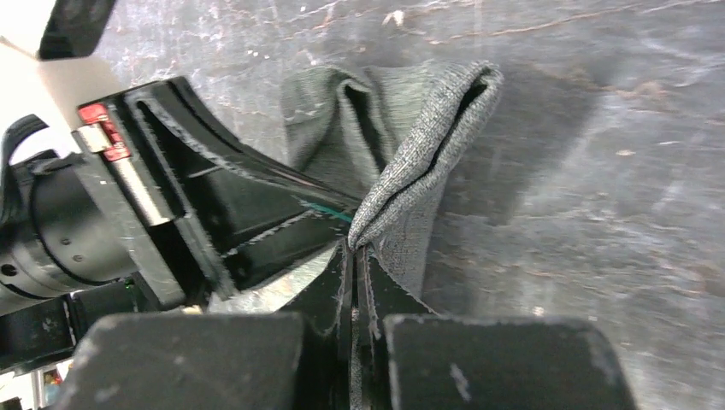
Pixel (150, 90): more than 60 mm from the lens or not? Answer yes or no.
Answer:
yes
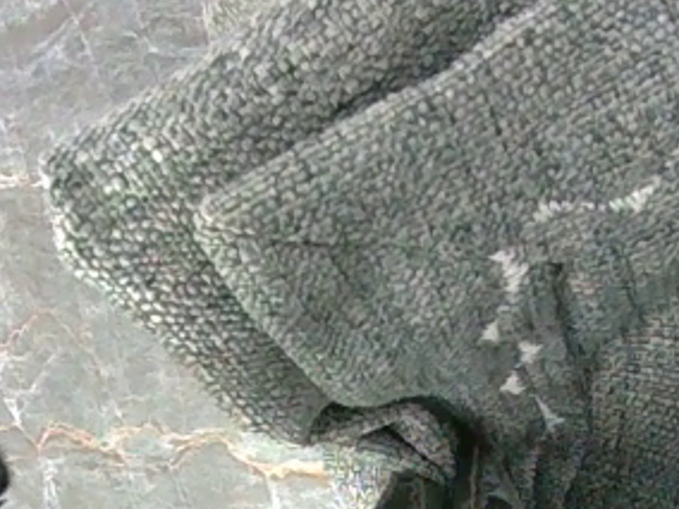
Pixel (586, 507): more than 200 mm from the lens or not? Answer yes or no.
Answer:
no
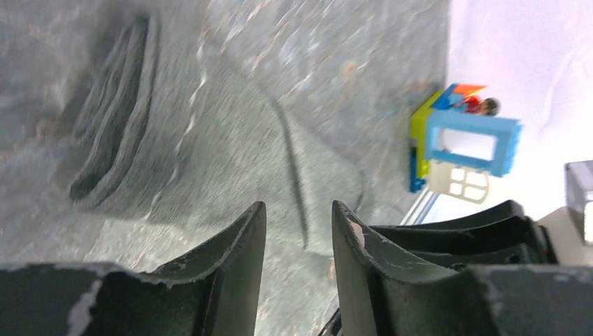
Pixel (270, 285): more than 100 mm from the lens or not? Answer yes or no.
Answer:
yes
